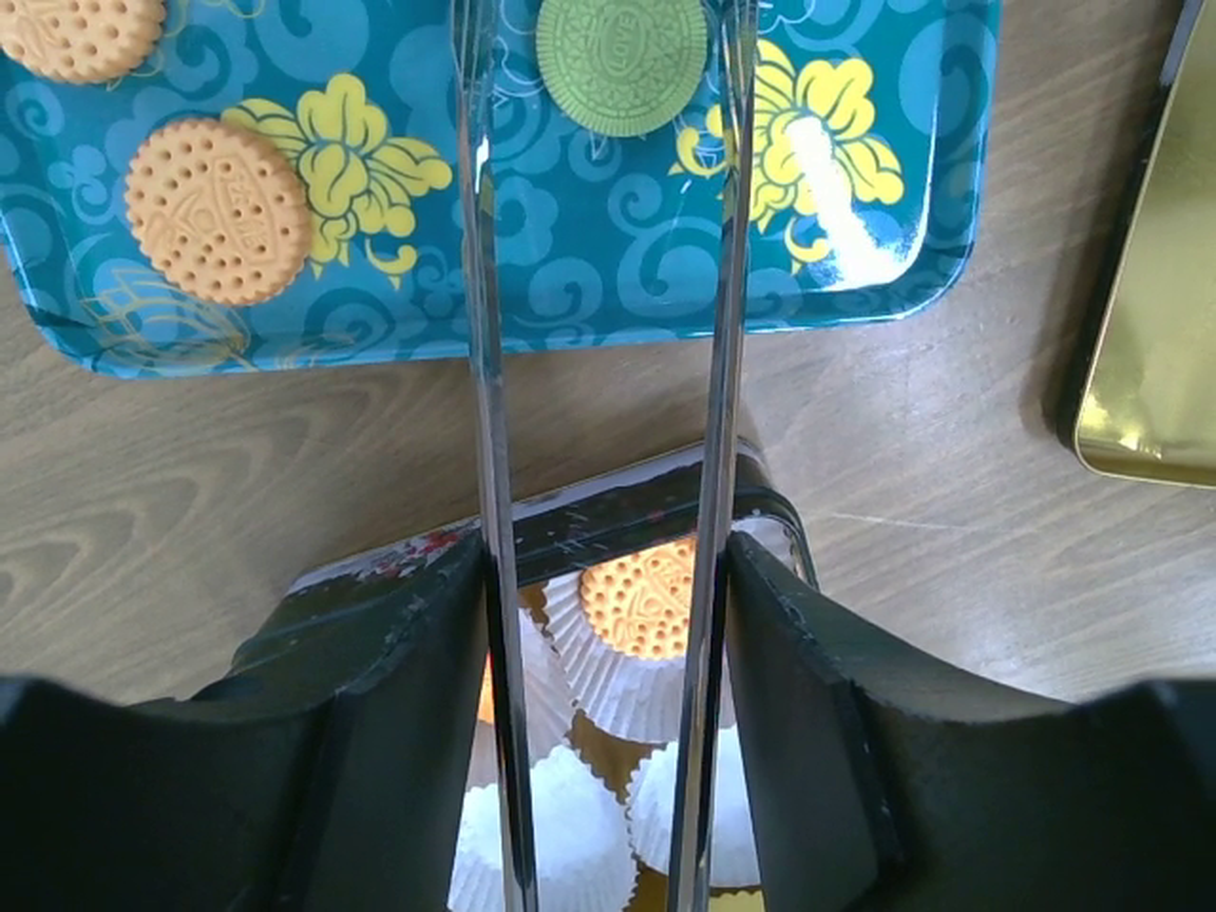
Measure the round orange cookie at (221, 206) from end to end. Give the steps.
Real size: about 4.7 cm
Edge pixels: (159, 269), (276, 152)
Size in the image = sqrt((276 - 159)^2 + (269 - 152)^2) = 165 px
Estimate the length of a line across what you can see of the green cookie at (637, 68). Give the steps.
Real size: about 4.2 cm
Edge pixels: (540, 68), (702, 68)
Size in the image = 702 - 540 = 162 px
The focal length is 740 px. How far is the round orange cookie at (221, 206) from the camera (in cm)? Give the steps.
Depth = focal length * real size / size in the image = 740 * 4.7 / 165 = 21.1 cm
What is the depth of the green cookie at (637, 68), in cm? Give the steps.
Depth = focal length * real size / size in the image = 740 * 4.2 / 162 = 19.2 cm
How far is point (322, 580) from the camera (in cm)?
24.2
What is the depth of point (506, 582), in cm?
13.9
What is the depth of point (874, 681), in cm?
7.5
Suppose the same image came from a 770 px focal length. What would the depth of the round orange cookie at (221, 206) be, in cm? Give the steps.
Depth = focal length * real size / size in the image = 770 * 4.7 / 165 = 21.9 cm
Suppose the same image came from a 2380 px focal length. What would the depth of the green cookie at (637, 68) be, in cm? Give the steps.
Depth = focal length * real size / size in the image = 2380 * 4.2 / 162 = 61.7 cm
